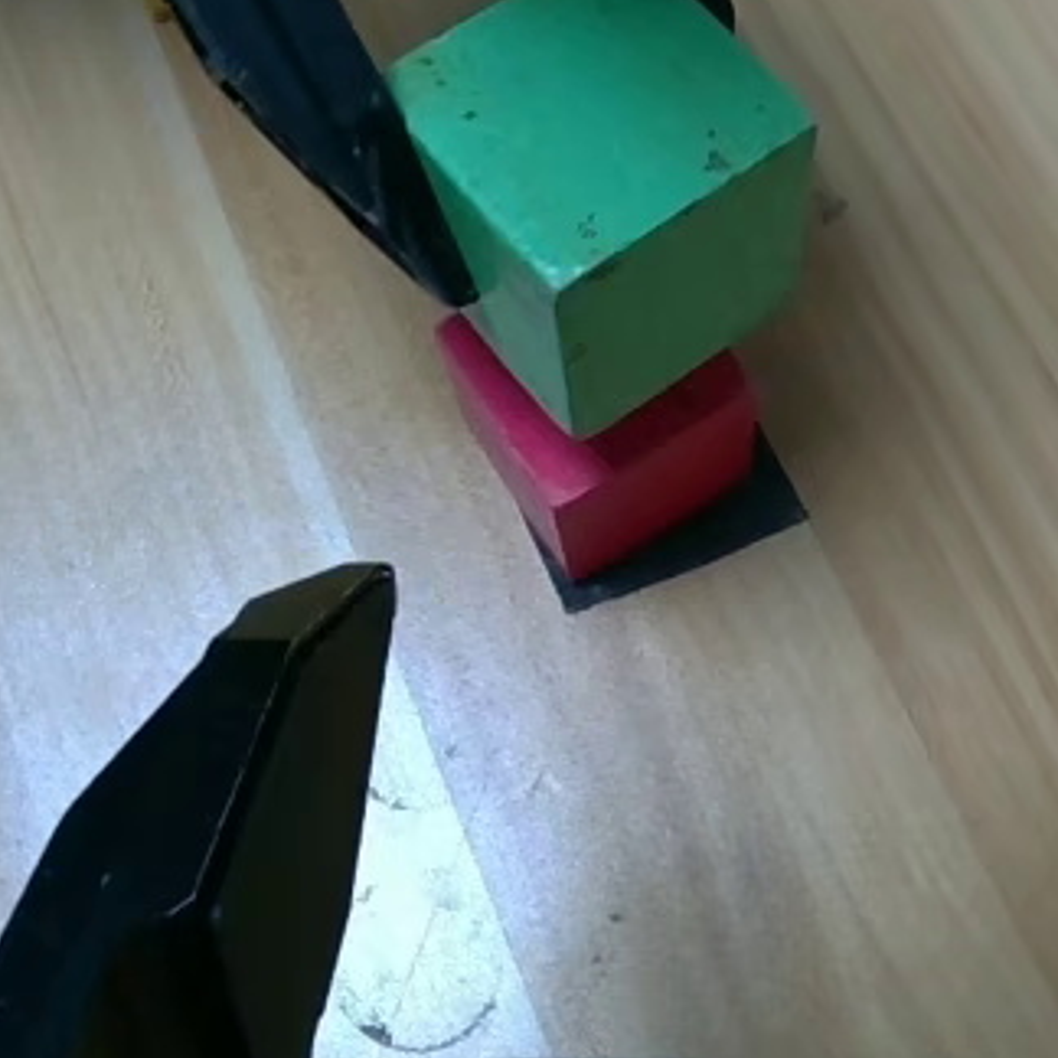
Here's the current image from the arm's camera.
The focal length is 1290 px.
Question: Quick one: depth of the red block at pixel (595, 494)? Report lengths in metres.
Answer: 0.214 m.

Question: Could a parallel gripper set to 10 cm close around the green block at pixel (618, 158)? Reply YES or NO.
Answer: YES.

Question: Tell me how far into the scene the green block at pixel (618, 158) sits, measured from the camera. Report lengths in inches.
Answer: 6.3 in.

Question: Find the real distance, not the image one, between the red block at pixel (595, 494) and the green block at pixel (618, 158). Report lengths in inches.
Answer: 2.6 in.

